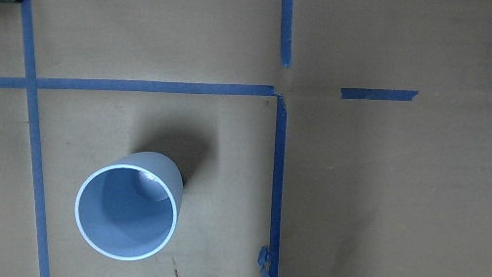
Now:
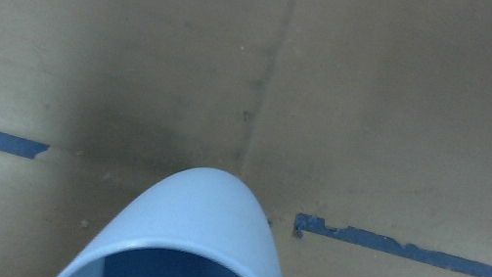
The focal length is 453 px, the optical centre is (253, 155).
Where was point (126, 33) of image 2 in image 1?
[453, 15]
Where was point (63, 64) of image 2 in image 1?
[420, 42]
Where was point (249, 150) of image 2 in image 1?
out of view
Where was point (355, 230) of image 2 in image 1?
out of view
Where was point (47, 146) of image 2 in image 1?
[417, 91]
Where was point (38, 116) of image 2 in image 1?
[411, 76]
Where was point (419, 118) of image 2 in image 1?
out of view
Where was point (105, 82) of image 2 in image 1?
[445, 46]
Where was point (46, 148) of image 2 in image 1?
[417, 93]
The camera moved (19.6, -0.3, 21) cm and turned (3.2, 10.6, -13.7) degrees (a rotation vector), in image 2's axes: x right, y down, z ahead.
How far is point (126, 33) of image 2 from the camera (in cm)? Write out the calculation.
Match in image 1: (453, 15)
Lens distortion: small
With the camera's turn undone = (453, 15) rotated by (-3.2, -10.6, 13.7) degrees = (380, 88)
Shift in x = 380 − 126 = 254 px
Pixels from centre = 380 − 253 = 127 px
Depth = (focal length × move right − pixels from centre × move ahead) / shift = (453 × 19.6 − 127 × 21) / 254 = (8878.8 − 2667) / 254 = 6211.8 / 254 = 24.5 cm
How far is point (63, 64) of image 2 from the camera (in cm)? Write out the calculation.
Match in image 1: (420, 42)
Lens distortion: small
With the camera's turn undone = (420, 42) rotated by (-3.2, -10.6, 13.7) degrees = (347, 104)
Shift in x = 347 − 63 = 284 px
Pixels from centre = 347 − 253 = 94 px
Depth = (focal length × move right − pixels from centre × move ahead) / shift = (453 × 19.6 − 94 × 21) / 284 = (8878.8 − 1974) / 284 = 6904.8 / 284 = 24.3 cm
